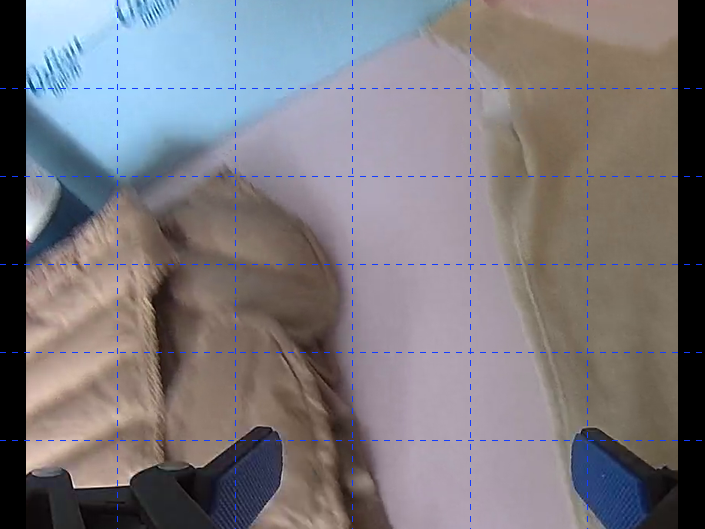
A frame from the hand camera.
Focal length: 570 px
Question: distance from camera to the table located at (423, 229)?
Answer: Approximately 0.318 m

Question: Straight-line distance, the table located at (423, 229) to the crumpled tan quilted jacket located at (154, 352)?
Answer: Approximately 0.164 m

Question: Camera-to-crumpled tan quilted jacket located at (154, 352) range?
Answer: Approximately 0.304 m

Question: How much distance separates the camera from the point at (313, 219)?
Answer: Approximately 0.358 m

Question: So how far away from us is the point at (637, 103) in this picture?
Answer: Approximately 0.301 m

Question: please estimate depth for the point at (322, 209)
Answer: Approximately 0.360 m

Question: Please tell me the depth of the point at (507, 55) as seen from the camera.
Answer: Approximately 0.370 m

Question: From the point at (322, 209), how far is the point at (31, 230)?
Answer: Approximately 0.208 m

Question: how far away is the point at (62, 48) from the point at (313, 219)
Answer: Approximately 0.226 m

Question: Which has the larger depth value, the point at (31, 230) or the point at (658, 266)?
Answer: The point at (31, 230)

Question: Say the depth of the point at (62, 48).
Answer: Approximately 0.355 m

